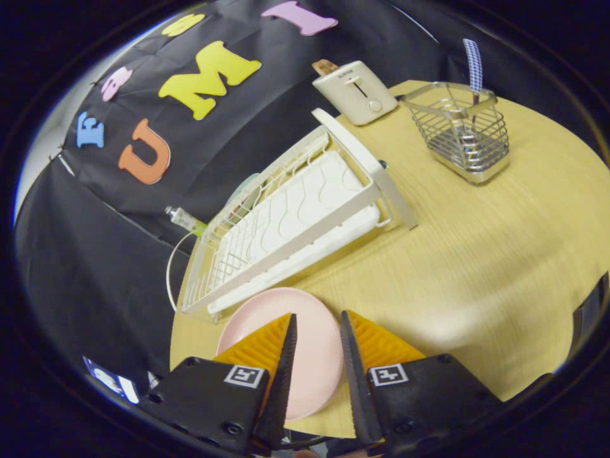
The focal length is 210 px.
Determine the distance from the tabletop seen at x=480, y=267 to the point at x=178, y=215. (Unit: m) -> 0.702
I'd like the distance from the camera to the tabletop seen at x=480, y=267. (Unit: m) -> 0.115
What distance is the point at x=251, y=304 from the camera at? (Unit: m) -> 0.249
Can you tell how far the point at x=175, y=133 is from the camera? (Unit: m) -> 0.616
